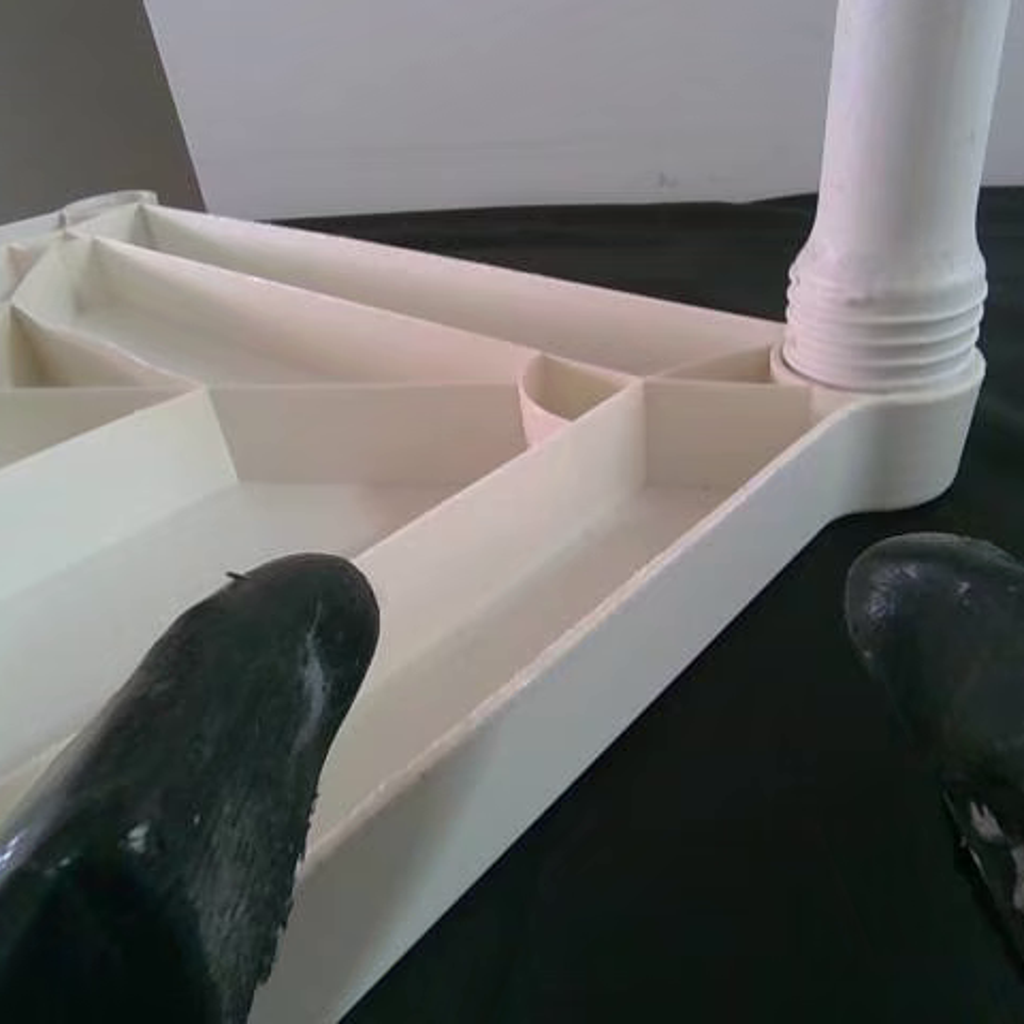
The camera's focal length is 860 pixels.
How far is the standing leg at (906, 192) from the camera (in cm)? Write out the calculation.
Actual size ≈ 3.4 cm
Opposite edges: (820, 183), (975, 200)
Size in the image = sqrt((975 - 820)^2 + (200 - 183)^2) = 156 px
Depth = focal length * actual size / size in the image = 860 * 3.4 / 156 = 18.7 cm
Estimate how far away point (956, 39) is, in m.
0.172
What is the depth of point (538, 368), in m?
0.238
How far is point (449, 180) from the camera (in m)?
0.546
